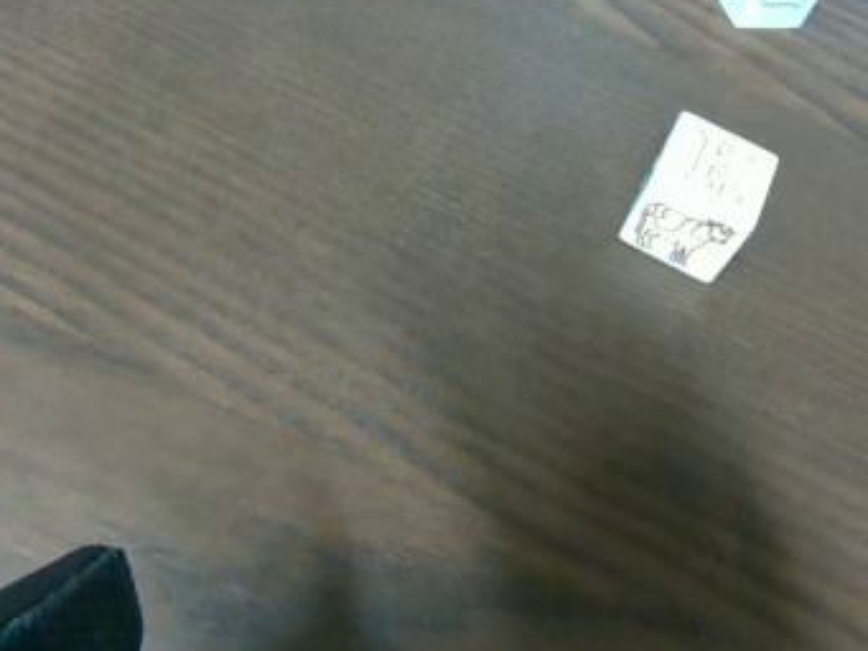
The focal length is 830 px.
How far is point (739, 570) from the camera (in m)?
0.199
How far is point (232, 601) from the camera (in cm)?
17.1
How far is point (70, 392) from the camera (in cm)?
18.5
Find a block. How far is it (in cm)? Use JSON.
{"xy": [696, 212], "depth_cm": 21.9}
